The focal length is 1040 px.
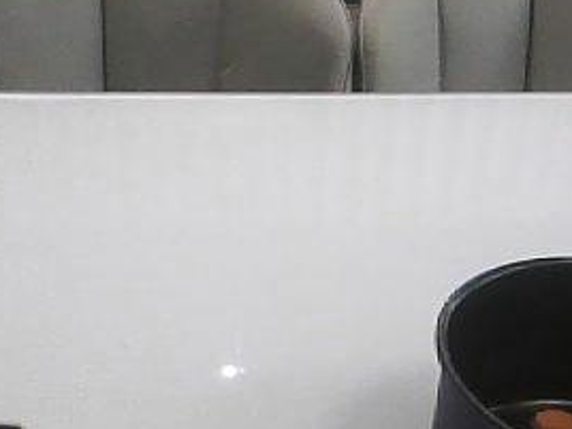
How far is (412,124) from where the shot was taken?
89.0cm

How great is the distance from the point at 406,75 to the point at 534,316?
67.9 cm

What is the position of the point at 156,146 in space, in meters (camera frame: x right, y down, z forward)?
(-0.099, -0.052, 0.821)

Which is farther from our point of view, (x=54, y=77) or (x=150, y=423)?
(x=54, y=77)

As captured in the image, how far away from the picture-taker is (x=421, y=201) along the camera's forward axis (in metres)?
0.760

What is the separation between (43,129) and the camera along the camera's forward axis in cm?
83.5

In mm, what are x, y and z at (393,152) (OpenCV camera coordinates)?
(87, -50, 839)

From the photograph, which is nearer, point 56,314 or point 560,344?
point 560,344

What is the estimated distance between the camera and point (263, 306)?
62.1cm

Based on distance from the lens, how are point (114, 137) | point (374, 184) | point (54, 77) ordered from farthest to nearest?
point (54, 77) > point (114, 137) > point (374, 184)

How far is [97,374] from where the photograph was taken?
0.554 metres

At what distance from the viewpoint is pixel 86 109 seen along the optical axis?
87.5 centimetres

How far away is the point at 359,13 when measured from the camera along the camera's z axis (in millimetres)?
1134

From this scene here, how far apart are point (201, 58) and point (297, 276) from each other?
566mm

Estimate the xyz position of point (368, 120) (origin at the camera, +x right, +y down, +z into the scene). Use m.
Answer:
(0.070, -0.080, 0.894)

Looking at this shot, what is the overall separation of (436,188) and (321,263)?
0.498 feet

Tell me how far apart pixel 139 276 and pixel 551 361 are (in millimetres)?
257

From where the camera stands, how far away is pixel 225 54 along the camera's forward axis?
3.810 feet

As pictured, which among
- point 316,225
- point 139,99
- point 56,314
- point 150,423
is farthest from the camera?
point 139,99

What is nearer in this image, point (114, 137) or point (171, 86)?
point (114, 137)

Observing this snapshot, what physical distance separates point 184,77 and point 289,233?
1.685 ft

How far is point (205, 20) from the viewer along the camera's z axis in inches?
45.61

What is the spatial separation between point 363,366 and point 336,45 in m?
0.601
